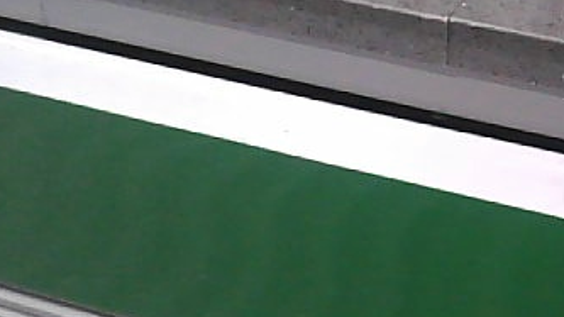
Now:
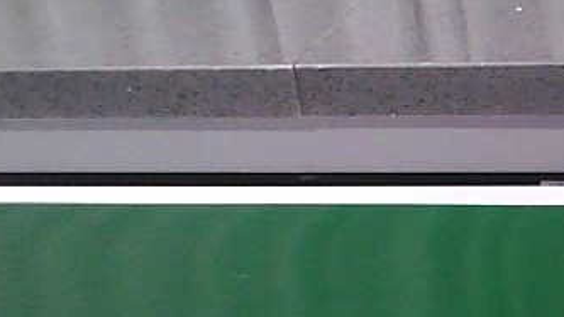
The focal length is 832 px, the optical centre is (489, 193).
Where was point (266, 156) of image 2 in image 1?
[405, 92]
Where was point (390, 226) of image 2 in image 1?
[521, 235]
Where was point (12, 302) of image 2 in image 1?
[190, 251]
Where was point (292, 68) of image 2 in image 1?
[446, 21]
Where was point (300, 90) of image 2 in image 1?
[450, 42]
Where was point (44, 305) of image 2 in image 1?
[217, 261]
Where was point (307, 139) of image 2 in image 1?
[446, 85]
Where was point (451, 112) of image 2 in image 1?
out of view
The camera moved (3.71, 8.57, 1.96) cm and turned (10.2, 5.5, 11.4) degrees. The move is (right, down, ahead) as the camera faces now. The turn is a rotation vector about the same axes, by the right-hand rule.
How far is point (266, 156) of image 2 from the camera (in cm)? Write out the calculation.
Match in image 1: (405, 92)
Lens distortion: small
With the camera's turn undone = (405, 92) rotated by (-10.2, -5.5, -11.4) degrees = (320, 266)
Shift in y = 266 - 156 = 110 px
Pixels from centre = 266 - 193 = 73 px
Depth = (focal length * move down - pixels from centre * move ahead) / shift = (832 * 8.57 - 73 * 1.96) / 110 = (7130.24 - 143.08) / 110 = 6987.16 / 110 = 63.5 cm
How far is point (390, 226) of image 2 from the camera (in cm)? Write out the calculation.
Match in image 1: (521, 235)
Lens distortion: small
With the camera's turn undone = (521, 235) rotated by (-10.2, -5.5, -11.4) degrees = (464, 386)
Shift in y = 386 - 226 = 160 px
Pixels from centre = 386 - 193 = 193 px
Depth = (focal length * move down - pixels from centre * move ahead) / shift = (832 * 8.57 - 193 * 1.96) / 160 = (7130.24 - 378.28) / 160 = 6751.96 / 160 = 42.2 cm
